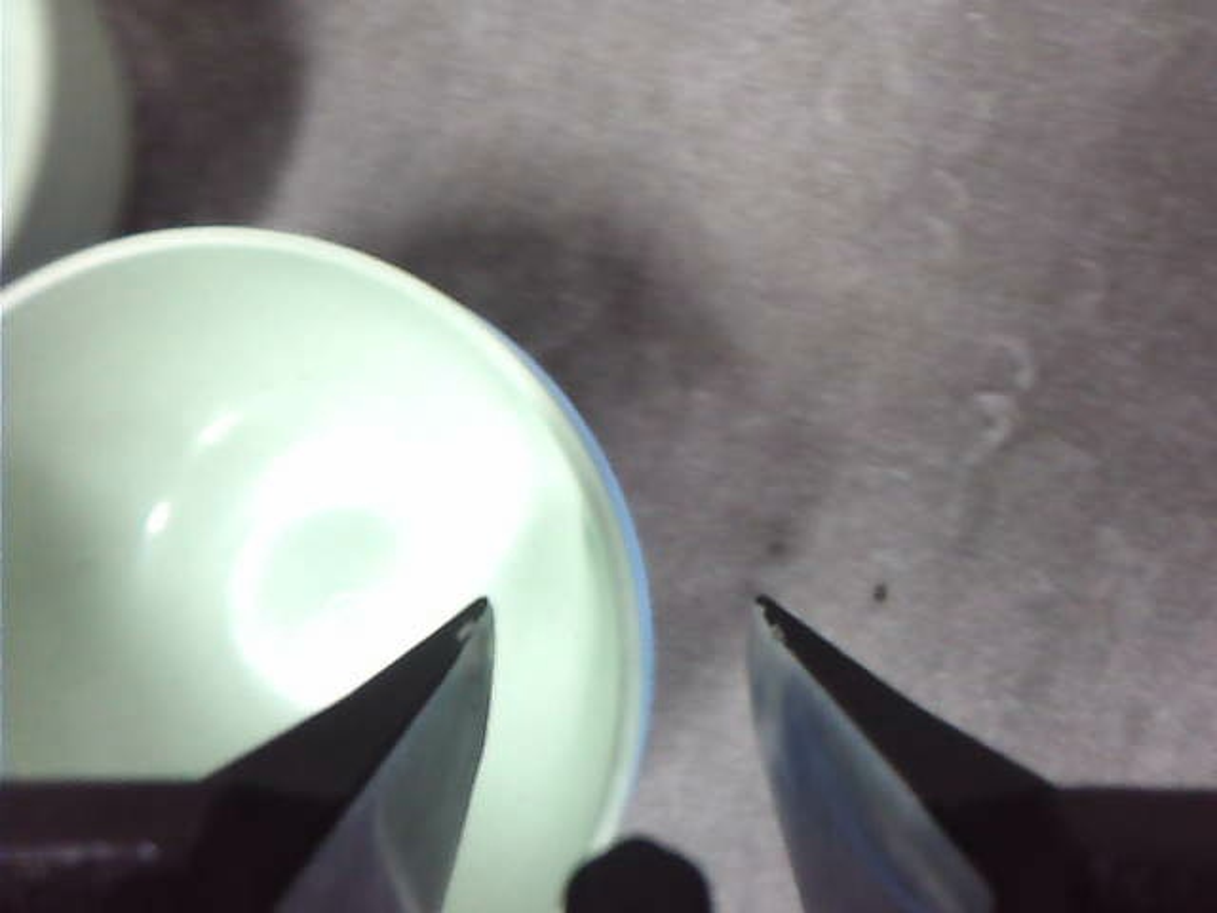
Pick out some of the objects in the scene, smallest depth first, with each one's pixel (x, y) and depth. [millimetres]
1. white bowl: [63, 99], 162 mm
2. white bowl: [248, 472], 191 mm

